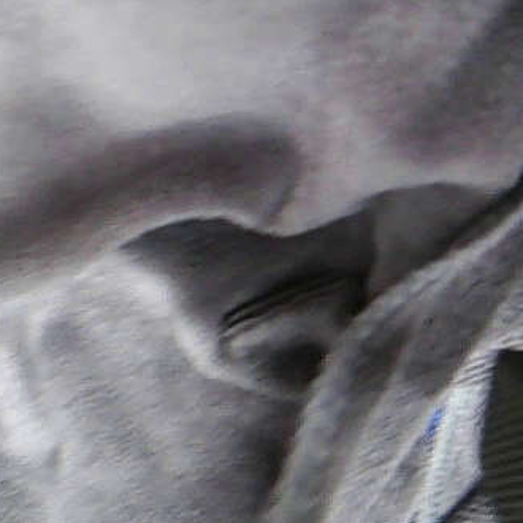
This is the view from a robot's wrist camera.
[request] What's the lateral misalignment of the towel at (202, 97) relative to the jaws? Tell me briefly.
[reply] 0.4 centimeters to the left, more or less.
[request] Figure out if the end effector must move up or down in its own image frame to point at the towel at (202, 97). Tell me briefly.
[reply] Up, in its own frame.
[request] Distance from the jaw tips to the towel at (202, 97) along the approach axis? Tell me briefly.
[reply] 2.4 centimeters in the pointing direction.
